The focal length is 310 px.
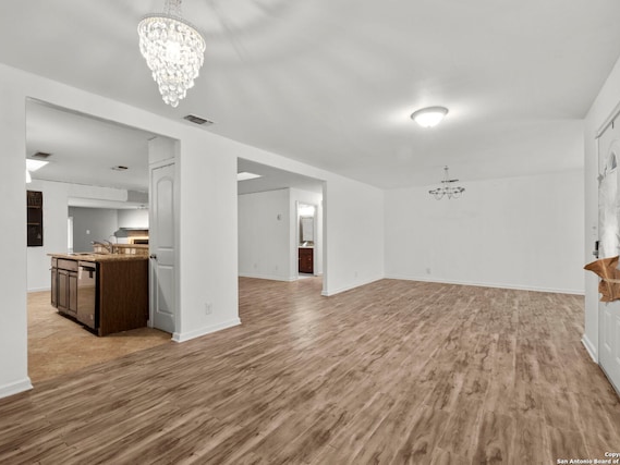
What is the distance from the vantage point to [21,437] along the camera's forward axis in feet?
5.92

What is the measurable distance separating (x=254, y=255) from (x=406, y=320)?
17.2 feet

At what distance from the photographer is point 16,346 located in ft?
7.61

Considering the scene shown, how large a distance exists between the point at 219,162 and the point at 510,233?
649cm

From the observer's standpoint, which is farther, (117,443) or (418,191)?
(418,191)

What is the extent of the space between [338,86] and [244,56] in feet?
2.88

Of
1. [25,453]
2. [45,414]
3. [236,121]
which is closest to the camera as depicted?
[25,453]

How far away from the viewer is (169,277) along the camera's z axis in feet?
12.4

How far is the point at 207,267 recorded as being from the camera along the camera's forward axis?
12.4 ft

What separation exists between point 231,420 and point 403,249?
7.17 metres

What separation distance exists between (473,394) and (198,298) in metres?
2.89

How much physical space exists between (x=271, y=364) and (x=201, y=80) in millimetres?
2573

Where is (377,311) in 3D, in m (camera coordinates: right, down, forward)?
(1.05, 1.25, 4.91)

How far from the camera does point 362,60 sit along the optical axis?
2.33 m

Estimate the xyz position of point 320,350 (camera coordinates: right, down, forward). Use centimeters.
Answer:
(11, 123, 326)

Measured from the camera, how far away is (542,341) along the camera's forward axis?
3585 millimetres

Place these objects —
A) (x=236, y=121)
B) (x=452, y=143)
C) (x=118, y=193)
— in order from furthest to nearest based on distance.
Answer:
(x=118, y=193), (x=452, y=143), (x=236, y=121)

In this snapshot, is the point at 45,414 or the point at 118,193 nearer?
the point at 45,414

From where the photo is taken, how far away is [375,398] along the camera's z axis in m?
2.31

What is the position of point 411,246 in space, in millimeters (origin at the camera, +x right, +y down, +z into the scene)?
(2679, 377, 8358)

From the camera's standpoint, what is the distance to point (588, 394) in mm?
2378

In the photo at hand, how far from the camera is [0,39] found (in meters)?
2.00
